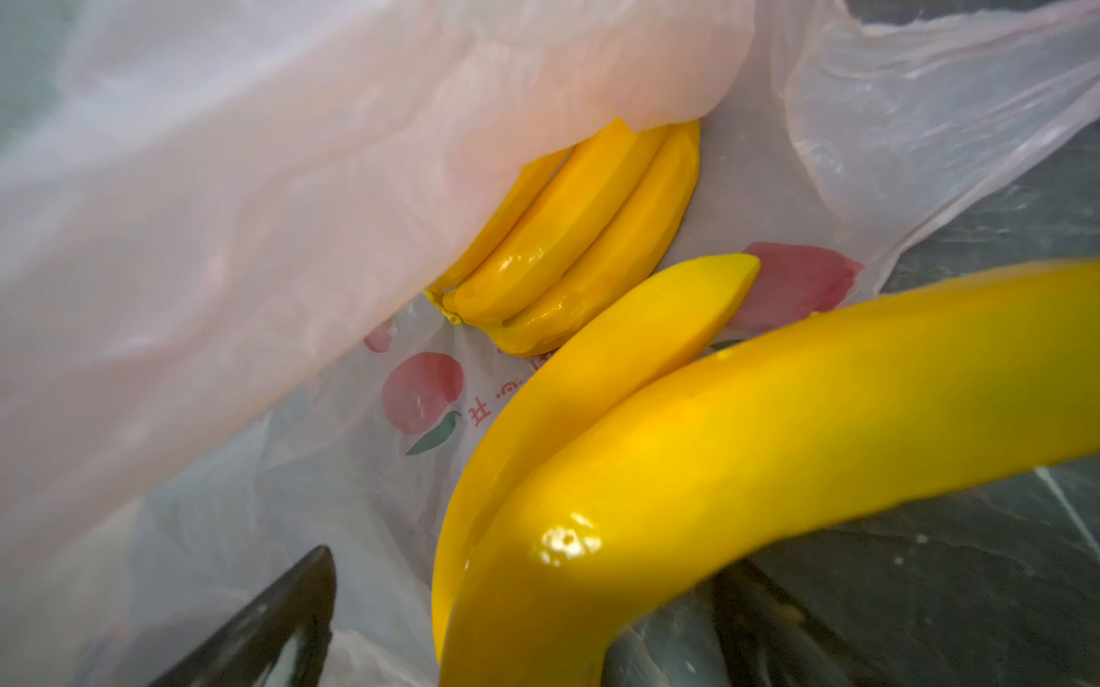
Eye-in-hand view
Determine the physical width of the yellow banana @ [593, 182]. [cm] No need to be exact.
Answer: Probably around 3 cm.
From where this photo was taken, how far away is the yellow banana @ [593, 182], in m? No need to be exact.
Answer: The yellow banana @ [593, 182] sits about 0.16 m away.
